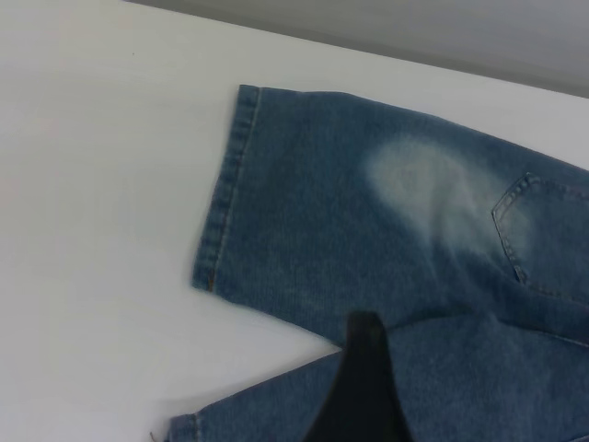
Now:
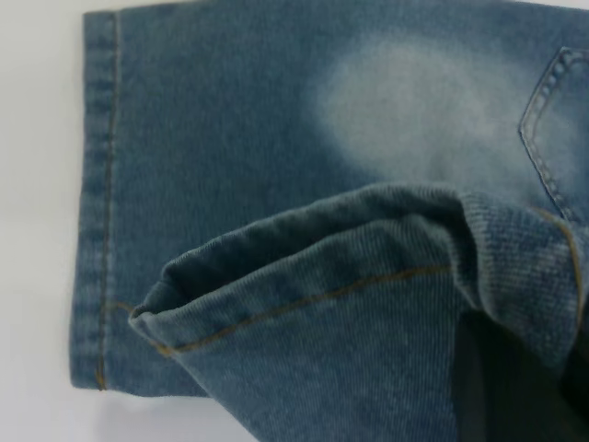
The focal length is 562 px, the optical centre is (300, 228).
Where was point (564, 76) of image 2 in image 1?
[526, 189]
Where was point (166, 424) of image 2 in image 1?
[242, 324]
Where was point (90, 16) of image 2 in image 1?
[243, 86]
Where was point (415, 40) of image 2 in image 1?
[433, 144]
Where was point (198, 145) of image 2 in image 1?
[294, 168]
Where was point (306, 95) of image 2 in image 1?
[363, 157]
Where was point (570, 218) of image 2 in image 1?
[519, 273]
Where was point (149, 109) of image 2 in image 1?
[269, 142]
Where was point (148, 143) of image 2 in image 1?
[265, 160]
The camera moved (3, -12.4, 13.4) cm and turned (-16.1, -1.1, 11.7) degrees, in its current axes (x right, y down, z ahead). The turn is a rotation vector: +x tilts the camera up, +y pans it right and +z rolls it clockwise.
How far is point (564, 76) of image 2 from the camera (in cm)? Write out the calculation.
In image 1: (526, 189)
Lens distortion: small
Corrected for the turn = (526, 189) rotated by (16.1, 1.1, -11.7) degrees = (525, -29)
Parallax in y = -29 - 76 = -105 px
Pixels from centre = -29 - 228 = -257 px
Depth = (focal length * move down - pixels from centre * move ahead) / parallax = (562 * (-12.4) - (-257) * 13.4) / (-105) = (-6968.8 - (-3443.8)) / (-105) = -3525 / (-105) = 33.6 cm
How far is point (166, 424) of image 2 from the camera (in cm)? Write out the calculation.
In image 1: (242, 324)
Lens distortion: small
Corrected for the turn = (242, 324) rotated by (16.1, 1.1, -11.7) degrees = (258, 175)
Parallax in y = 175 - 424 = -249 px
Pixels from centre = 175 - 228 = -53 px
Depth = (focal length * move down - pixels from centre * move ahead) / parallax = (562 * (-12.4) - (-53) * 13.4) / (-249) = (-6968.8 - (-710.2)) / (-249) = -6258.6 / (-249) = 25.1 cm
